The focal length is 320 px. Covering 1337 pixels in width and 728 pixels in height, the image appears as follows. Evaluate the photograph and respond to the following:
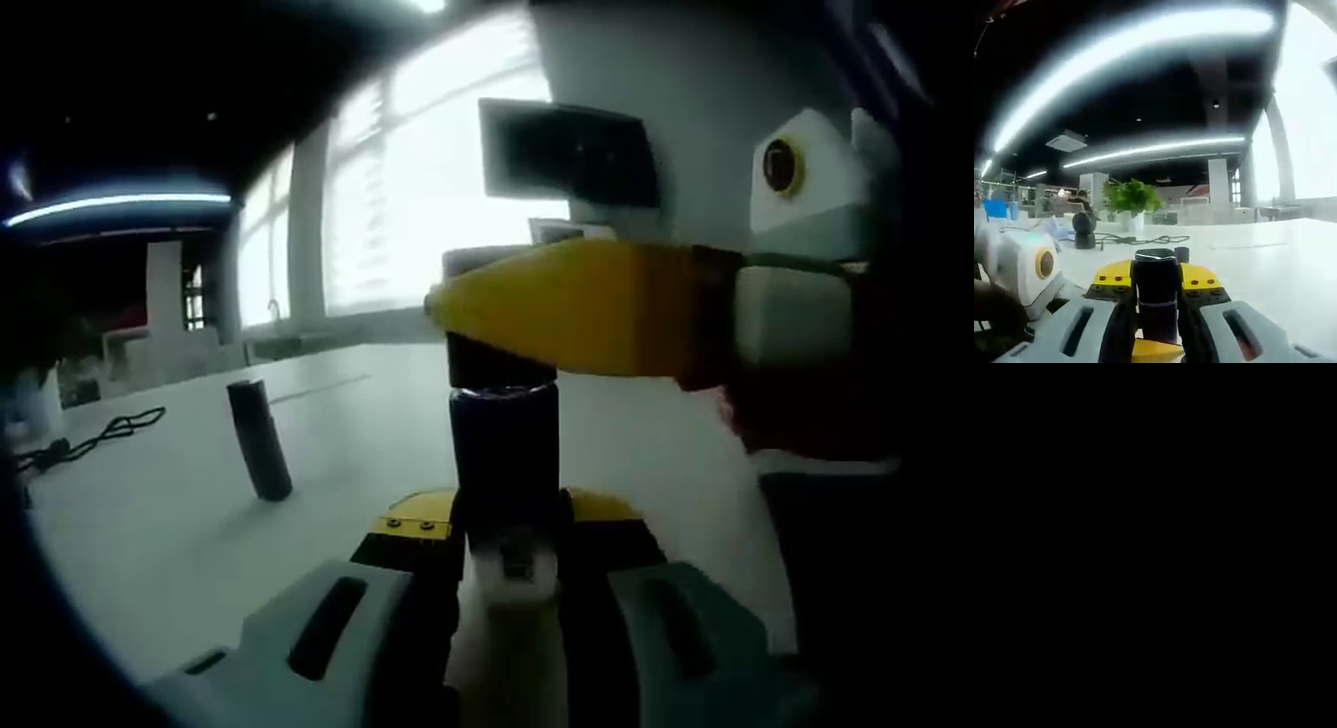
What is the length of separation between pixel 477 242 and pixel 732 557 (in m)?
1.489

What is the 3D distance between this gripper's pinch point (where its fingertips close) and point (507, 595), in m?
0.052

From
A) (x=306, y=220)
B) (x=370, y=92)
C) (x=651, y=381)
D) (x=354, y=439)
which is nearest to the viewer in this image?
(x=354, y=439)

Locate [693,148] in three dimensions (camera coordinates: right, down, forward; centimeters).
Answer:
(75.4, -76.4, 86.3)

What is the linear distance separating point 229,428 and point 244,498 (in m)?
0.206

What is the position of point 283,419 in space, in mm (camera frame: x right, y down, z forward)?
(-268, 89, 336)

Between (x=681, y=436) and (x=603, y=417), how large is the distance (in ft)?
0.268

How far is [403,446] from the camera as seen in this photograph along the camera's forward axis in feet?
0.861

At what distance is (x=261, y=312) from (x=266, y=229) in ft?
2.885

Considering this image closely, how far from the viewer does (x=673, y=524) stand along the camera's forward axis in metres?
0.125

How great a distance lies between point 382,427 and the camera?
0.313 meters

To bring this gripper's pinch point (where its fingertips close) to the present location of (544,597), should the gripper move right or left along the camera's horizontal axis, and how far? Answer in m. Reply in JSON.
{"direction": "right", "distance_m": 0.021}

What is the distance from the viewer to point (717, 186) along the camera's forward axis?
853mm

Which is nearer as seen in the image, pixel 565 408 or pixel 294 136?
pixel 565 408

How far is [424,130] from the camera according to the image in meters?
1.509

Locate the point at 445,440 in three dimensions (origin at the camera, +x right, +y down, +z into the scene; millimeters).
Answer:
(-43, 80, 271)

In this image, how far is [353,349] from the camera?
111.7cm

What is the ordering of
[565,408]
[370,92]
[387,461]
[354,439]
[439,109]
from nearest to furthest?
1. [387,461]
2. [354,439]
3. [565,408]
4. [439,109]
5. [370,92]

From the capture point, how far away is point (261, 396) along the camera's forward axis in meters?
0.166

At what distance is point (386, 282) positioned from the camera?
1.757 meters

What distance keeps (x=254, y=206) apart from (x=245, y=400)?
4.080m

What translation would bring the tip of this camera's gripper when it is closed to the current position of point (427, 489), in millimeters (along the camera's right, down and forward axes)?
(-41, 40, 67)

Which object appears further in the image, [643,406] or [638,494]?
[643,406]

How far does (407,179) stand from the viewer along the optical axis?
5.252 feet

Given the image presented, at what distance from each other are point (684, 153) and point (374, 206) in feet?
5.561

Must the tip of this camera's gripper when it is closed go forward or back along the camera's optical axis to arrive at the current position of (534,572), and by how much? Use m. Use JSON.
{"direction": "back", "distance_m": 0.034}
